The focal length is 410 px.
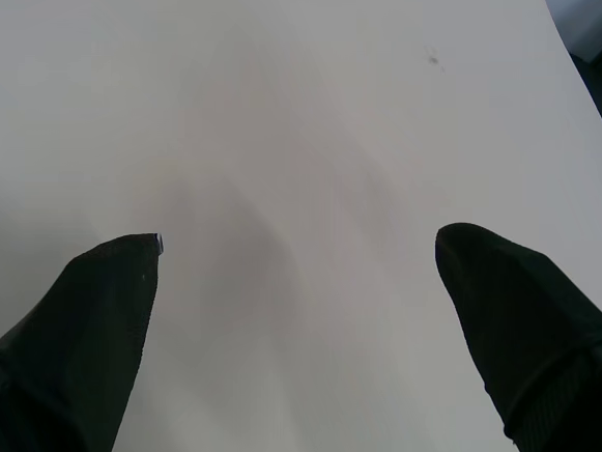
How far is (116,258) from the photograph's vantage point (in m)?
0.076

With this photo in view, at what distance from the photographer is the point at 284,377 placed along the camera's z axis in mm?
126

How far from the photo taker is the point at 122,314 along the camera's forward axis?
0.074 m

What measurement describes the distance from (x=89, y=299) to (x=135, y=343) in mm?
21

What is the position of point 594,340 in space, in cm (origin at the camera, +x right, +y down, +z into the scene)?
(4.2, 1.6, 6.0)

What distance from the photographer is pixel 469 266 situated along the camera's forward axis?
3.41 inches

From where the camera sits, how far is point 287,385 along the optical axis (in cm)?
12.6

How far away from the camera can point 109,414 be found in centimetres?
6.9

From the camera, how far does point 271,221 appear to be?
154 millimetres

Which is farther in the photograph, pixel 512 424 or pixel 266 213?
pixel 266 213

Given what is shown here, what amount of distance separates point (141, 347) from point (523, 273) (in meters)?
0.076

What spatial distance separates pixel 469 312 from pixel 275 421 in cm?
6.7

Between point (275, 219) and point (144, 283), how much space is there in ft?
0.247

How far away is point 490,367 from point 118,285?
0.233ft

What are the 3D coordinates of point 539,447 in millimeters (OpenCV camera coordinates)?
(39, 36, 67)

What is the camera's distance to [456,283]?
9.2 centimetres

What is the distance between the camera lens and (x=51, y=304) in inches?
2.45

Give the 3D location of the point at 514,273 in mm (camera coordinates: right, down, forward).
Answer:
(37, 8, 73)

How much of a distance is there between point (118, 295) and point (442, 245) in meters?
0.072

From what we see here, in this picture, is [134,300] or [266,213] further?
[266,213]
